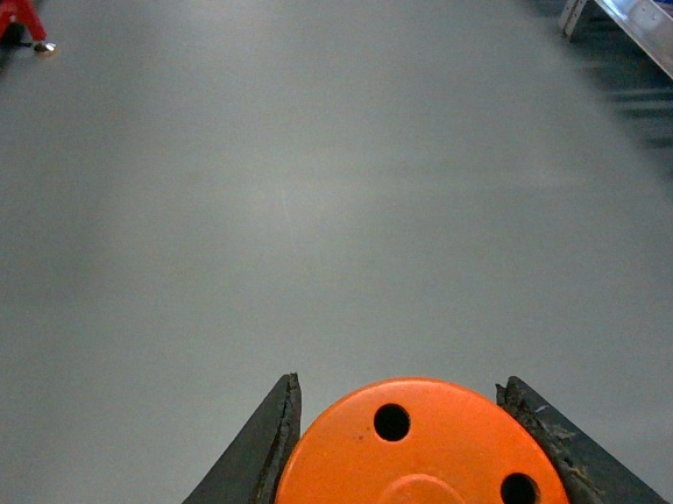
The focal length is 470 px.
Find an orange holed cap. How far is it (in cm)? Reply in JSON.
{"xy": [412, 470], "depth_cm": 7.2}
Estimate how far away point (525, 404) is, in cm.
8.2
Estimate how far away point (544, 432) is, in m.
0.076
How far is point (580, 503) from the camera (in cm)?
6.9
